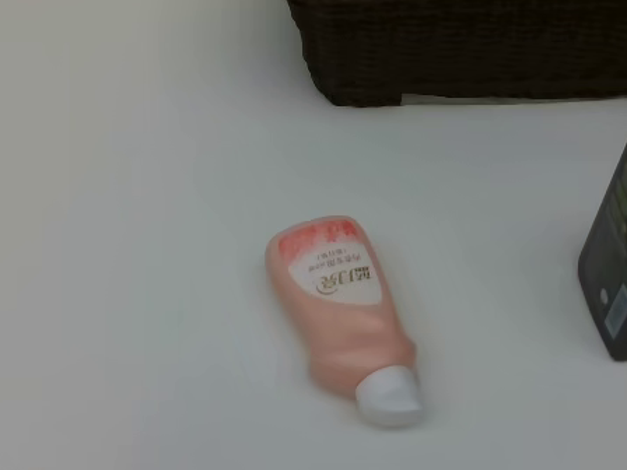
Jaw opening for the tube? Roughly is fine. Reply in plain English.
About 0.05 meters, judging by the image.
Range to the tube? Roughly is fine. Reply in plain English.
The tube sits about 0.40 meters away.
